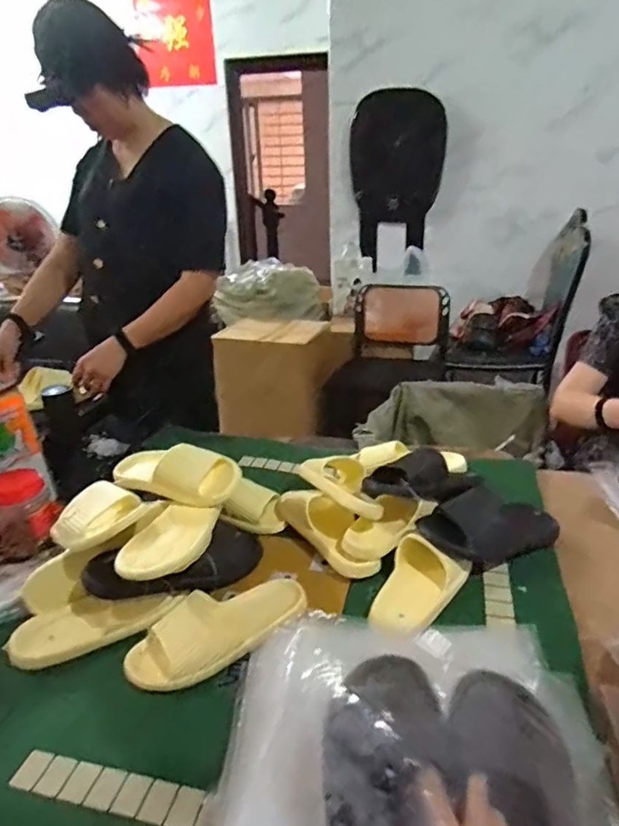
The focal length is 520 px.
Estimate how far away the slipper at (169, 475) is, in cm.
87.3
